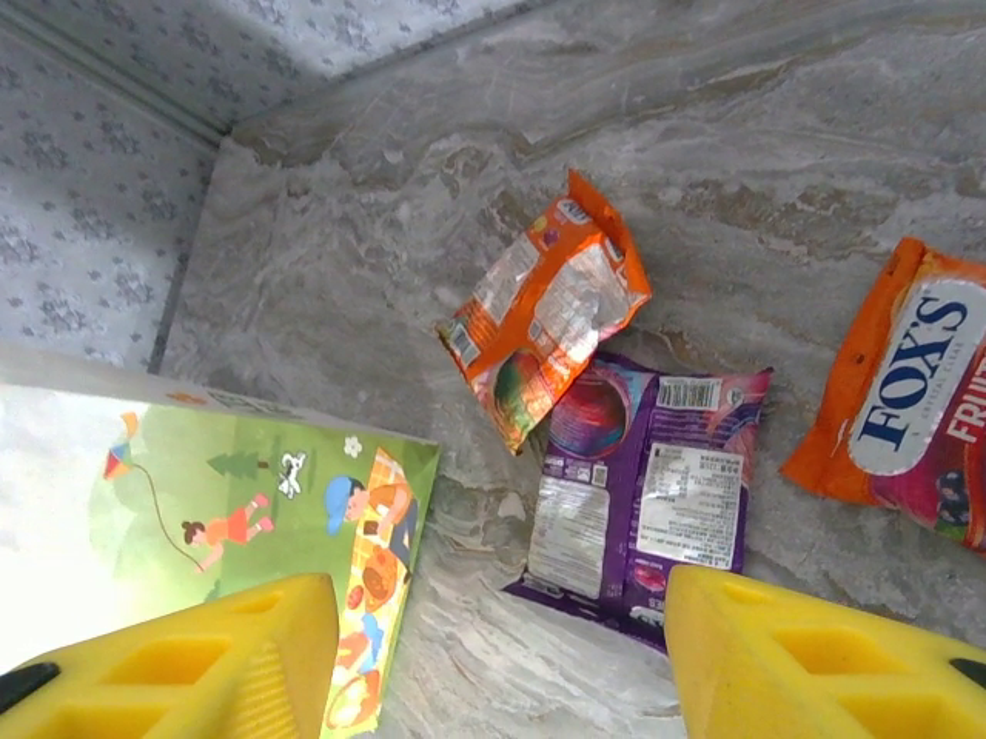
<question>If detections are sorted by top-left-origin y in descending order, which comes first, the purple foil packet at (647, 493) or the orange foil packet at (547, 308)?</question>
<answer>the purple foil packet</answer>
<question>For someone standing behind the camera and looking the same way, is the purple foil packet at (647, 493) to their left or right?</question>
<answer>right</answer>
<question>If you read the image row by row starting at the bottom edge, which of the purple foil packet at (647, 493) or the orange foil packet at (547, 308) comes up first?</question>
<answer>the purple foil packet</answer>
